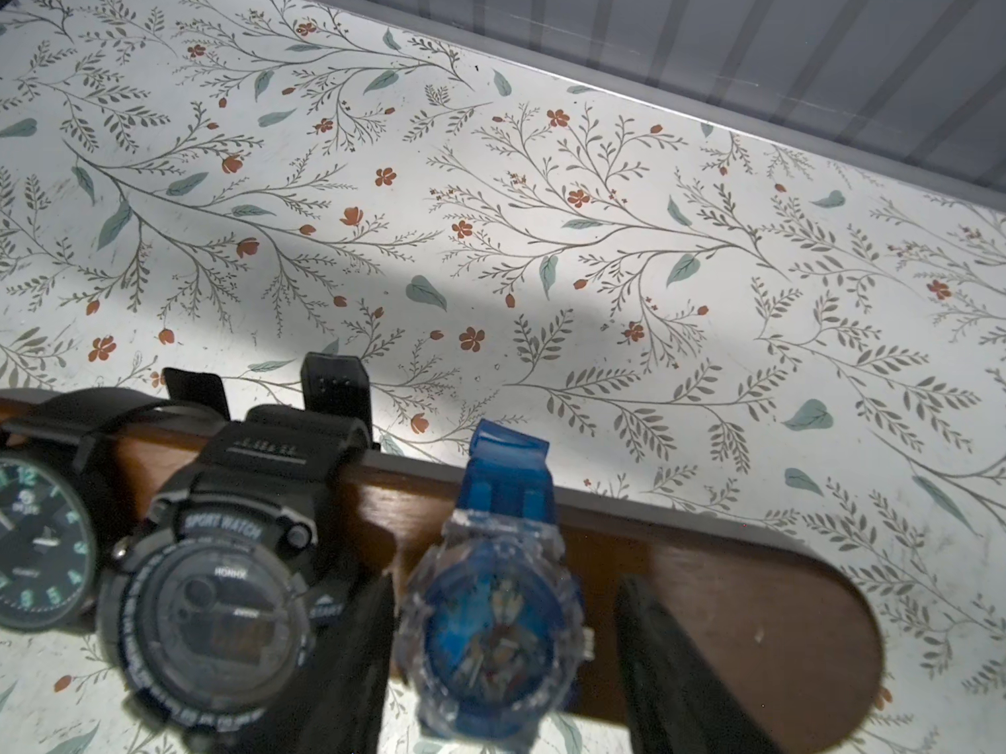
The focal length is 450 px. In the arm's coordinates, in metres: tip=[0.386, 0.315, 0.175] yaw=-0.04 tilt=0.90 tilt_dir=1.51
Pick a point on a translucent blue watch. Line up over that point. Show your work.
Translucent blue watch: at (493, 628)
Going straight down, the gripper lands at: (513, 603)
Gap right in the image: about -0.004 m
Gap up in the image: about -0.002 m
Image right, in the arm's axes = (cos(yaw), sin(yaw)) = (cos(-0.04), sin(-0.04)) = (0.999, -0.040)
Image up, in the arm's axes = (-sin(yaw), cos(yaw)) = (0.040, 0.999)
Move = gap right * image right + gap up * image up = -0.004 * (0.999, -0.040) + (-0.002) * (0.040, 0.999) = (-0.004, -0.002) m
New position = tip + move = (0.386, 0.315) + (-0.004, -0.002) = (0.382, 0.313) m
Distance to move = sqrt((-0.004)^2 + (-0.002)^2) = 0.004 m
Already lined up (within 0.02 m)? 0.004 < 0.02, so yes
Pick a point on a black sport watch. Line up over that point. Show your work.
Black sport watch: at (211, 612)
Going straight down, the gripper lands at: (513, 603)
Gap right in the image: about -0.062 m
Gap up in the image: about -0.001 m
Image right, in the arm's axes = (cos(yaw), sin(yaw)) = (cos(-0.04), sin(-0.04)) = (0.999, -0.040)
Image up, in the arm's axes = (-sin(yaw), cos(yaw)) = (0.040, 0.999)
Move = gap right * image right + gap up * image up = -0.062 * (0.999, -0.040) + (-0.001) * (0.040, 0.999) = (-0.062, 0.001) m
New position = tip + move = (0.386, 0.315) + (-0.062, 0.001) = (0.324, 0.316) m
Distance to move = sqrt((-0.062)^2 + 0.001^2) = 0.062 m
Already lined up (within 0.02 m)? 0.062 >= 0.02, so no
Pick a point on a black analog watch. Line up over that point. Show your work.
Black analog watch: at (15, 544)
Going straight down, the gripper lands at: (513, 603)
Gap right in the image: about -0.112 m
Gap up in the image: about 0.011 m
Image right, in the arm's axes = (cos(yaw), sin(yaw)) = (cos(-0.04), sin(-0.04)) = (0.999, -0.040)
Image up, in the arm's axes = (-sin(yaw), cos(yaw)) = (0.040, 0.999)
Move = gap right * image right + gap up * image up = -0.112 * (0.999, -0.040) + 0.011 * (0.040, 0.999) = (-0.111, 0.015) m
New position = tip + move = (0.386, 0.315) + (-0.111, 0.015) = (0.275, 0.330) m
Distance to move = sqrt((-0.111)^2 + 0.015^2) = 0.112 m
Already lined up (within 0.02 m)? 0.112 >= 0.02, so no
